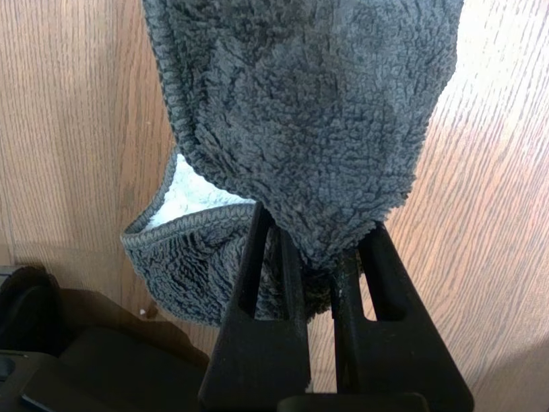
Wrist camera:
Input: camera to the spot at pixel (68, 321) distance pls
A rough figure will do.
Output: Roughly 57 cm from the viewpoint.
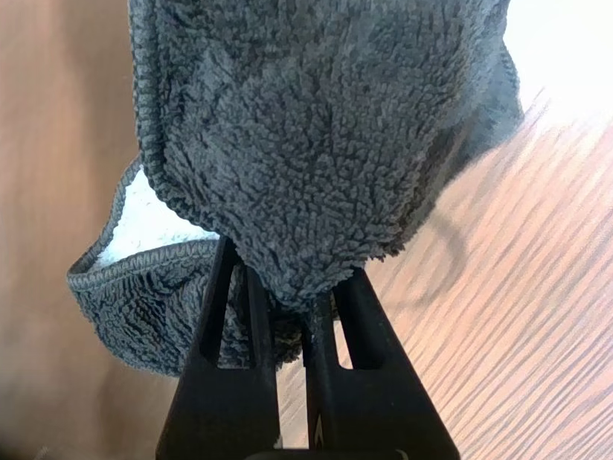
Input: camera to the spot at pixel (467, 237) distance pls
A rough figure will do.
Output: Roughly 28 cm from the viewpoint.
